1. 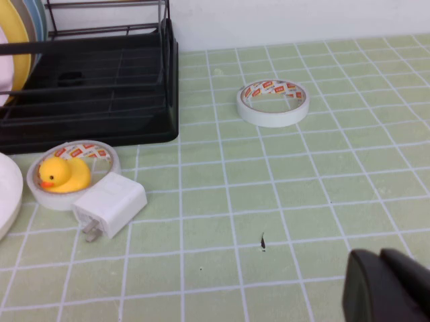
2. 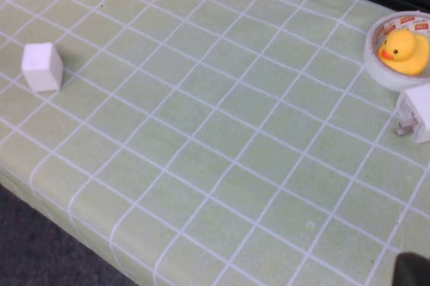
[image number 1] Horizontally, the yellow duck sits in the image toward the left.
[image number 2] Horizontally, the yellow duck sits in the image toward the right.
